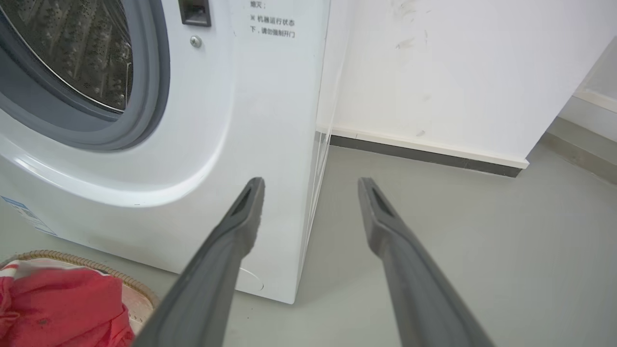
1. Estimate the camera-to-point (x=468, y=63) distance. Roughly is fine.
654 mm.
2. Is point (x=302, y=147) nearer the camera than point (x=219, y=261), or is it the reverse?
Point (x=219, y=261).
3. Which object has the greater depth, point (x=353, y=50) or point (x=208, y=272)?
Point (x=353, y=50).
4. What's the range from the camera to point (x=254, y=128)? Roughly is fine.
204 mm.
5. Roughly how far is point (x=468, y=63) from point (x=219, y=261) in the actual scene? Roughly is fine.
822 mm.
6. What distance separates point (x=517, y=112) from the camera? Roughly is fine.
697 mm.
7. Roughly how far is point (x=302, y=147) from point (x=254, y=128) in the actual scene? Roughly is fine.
44 mm.
